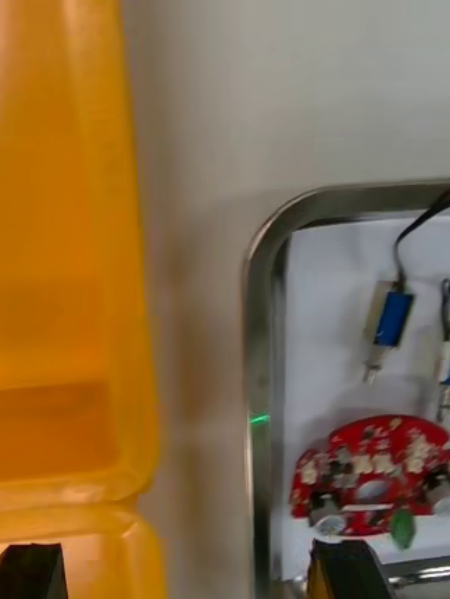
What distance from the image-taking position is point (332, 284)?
26.4cm

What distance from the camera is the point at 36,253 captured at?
0.779 ft

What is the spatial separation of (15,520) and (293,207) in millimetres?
162

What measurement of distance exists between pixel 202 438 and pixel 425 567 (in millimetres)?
166

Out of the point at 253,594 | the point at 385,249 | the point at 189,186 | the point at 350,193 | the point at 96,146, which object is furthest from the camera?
the point at 253,594

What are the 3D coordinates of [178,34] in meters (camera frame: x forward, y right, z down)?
(0.219, -0.019, -0.107)

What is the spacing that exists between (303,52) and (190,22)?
48 mm

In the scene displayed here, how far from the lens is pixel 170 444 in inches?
11.00

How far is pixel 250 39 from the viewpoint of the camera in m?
0.224

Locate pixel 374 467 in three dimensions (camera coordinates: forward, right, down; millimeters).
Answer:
(287, 77, 87)

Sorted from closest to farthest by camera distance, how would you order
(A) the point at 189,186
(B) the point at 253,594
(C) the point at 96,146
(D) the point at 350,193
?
(C) the point at 96,146 < (D) the point at 350,193 < (A) the point at 189,186 < (B) the point at 253,594

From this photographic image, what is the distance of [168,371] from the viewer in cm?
26.6

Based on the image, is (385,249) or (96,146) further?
(385,249)

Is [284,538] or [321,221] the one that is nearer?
[321,221]

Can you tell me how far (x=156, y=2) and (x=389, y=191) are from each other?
119 millimetres

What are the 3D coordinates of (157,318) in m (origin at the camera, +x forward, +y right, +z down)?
(0.256, -0.032, 0.009)

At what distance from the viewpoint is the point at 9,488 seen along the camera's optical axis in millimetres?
199

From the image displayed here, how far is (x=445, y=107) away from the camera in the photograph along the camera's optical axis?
24.6cm

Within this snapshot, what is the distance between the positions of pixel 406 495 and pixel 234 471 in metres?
0.097

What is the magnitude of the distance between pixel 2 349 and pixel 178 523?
0.443ft

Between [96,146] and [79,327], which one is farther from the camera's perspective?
[79,327]

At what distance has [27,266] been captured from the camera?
238 millimetres

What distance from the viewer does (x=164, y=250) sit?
247mm
